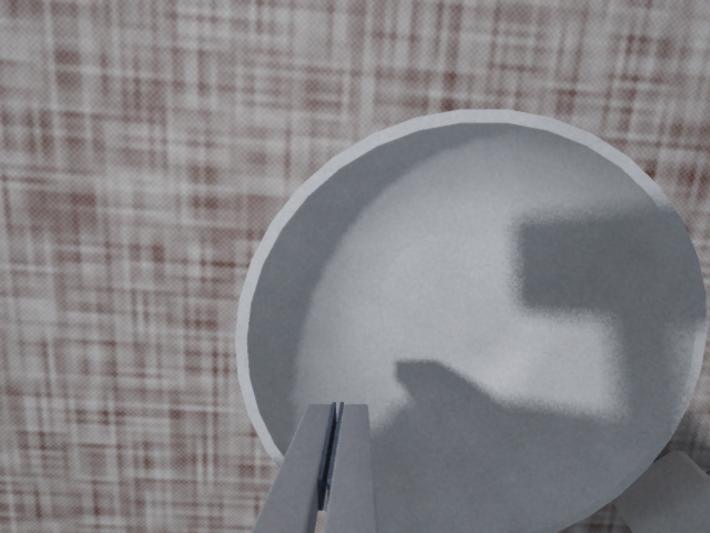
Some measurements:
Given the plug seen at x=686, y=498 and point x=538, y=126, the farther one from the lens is the plug seen at x=686, y=498.
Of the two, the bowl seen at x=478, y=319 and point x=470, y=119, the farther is the bowl seen at x=478, y=319.
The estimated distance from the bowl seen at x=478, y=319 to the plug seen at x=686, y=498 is 9.8 centimetres.
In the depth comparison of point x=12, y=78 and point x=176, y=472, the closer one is point x=12, y=78.
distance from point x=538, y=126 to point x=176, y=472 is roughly 18.1 centimetres
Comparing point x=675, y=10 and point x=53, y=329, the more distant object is point x=53, y=329.
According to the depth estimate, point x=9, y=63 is 16.6 centimetres from the camera.
